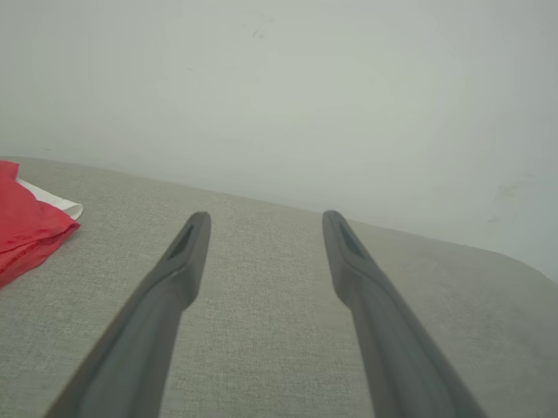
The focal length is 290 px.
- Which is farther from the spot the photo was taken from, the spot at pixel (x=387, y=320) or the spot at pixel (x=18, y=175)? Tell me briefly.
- The spot at pixel (x=18, y=175).
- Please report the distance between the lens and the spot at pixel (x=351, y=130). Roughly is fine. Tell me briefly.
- 61 centimetres, roughly.
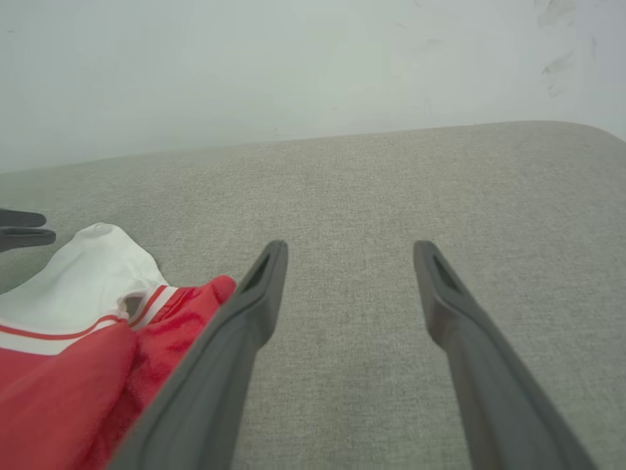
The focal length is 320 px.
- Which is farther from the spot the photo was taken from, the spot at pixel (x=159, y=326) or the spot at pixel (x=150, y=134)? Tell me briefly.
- The spot at pixel (x=150, y=134).
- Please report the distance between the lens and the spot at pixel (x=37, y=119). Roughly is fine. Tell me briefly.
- 59 centimetres, roughly.
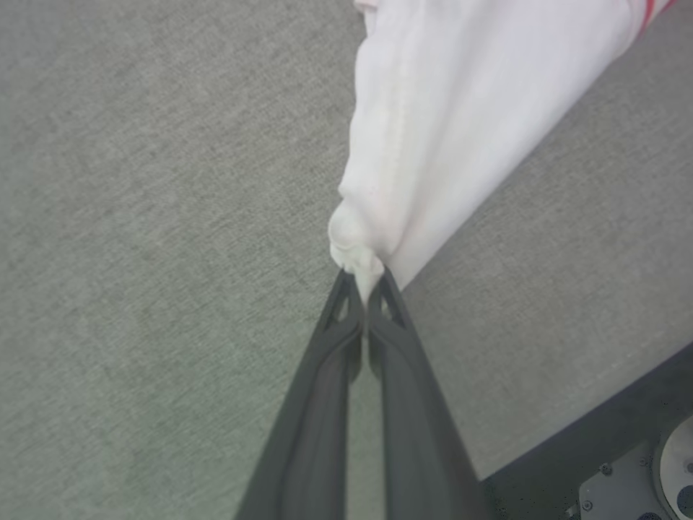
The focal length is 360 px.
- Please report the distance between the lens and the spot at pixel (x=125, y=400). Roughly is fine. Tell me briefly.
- 12 centimetres, roughly.
